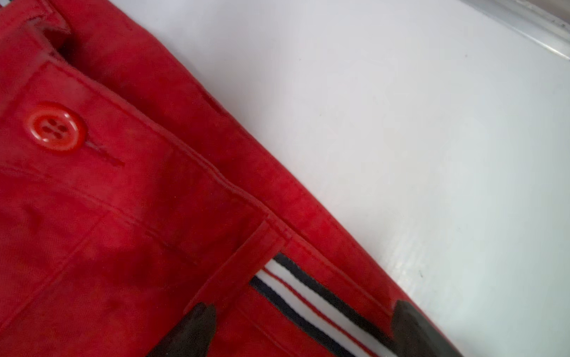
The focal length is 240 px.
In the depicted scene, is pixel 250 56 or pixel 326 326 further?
pixel 250 56

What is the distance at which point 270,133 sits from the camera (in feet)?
0.391

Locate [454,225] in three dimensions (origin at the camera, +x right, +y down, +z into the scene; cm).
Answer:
(7.8, 2.0, 10.4)

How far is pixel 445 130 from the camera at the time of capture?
0.108m

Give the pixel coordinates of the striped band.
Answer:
(332, 325)

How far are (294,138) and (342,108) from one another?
1.08 inches

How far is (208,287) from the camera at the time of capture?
0.102m

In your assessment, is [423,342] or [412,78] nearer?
[423,342]

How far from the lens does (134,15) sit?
13.4 centimetres

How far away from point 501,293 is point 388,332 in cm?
5.4

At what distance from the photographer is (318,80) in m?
0.118

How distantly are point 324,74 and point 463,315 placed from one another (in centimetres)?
12.3

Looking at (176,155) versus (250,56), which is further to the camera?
(250,56)

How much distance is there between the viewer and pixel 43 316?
3.82 inches

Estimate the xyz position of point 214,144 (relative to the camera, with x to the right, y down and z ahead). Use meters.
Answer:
(-0.031, -0.014, 0.111)

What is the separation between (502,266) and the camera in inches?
3.92

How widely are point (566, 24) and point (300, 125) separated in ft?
0.653

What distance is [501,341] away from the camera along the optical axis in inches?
3.82
